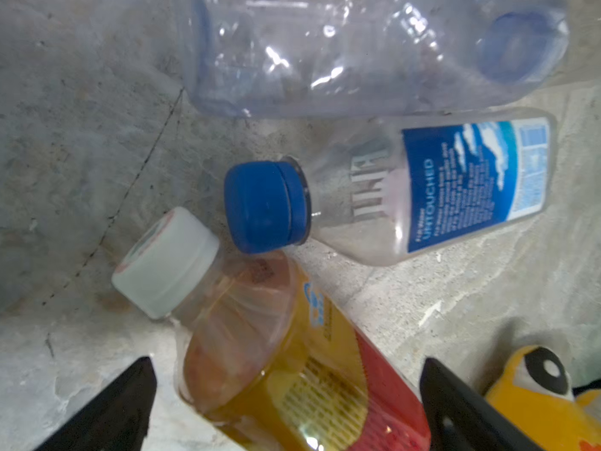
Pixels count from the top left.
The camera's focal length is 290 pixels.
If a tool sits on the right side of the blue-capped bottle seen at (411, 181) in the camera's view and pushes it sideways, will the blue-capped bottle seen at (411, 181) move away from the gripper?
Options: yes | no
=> no
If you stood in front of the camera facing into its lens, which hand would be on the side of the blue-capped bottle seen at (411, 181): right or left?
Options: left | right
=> left
